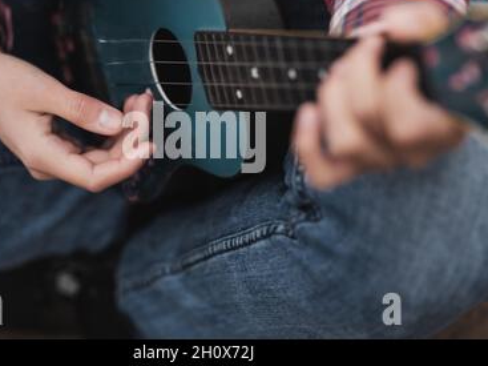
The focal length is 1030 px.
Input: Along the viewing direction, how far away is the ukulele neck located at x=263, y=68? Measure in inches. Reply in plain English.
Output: It's 28.5 in away.
